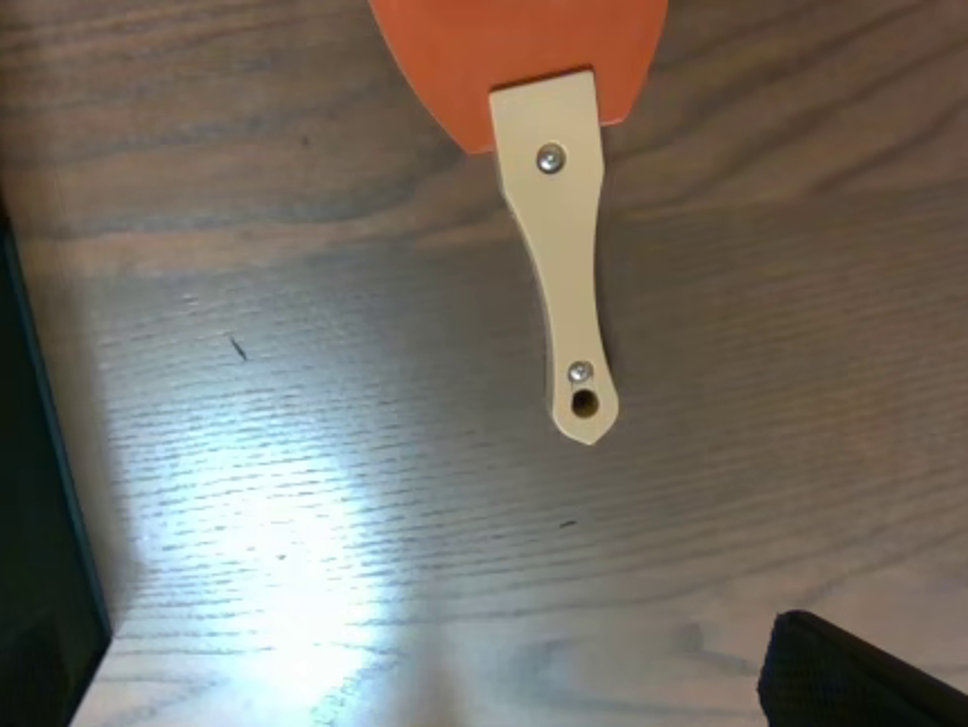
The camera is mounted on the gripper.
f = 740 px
Query: to get to the handle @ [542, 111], which way does the gripper go and how far on each axis
In cm, please.
Result: It needs 4 centimetres to the right, 6 centimetres up and 18 centimetres forward.
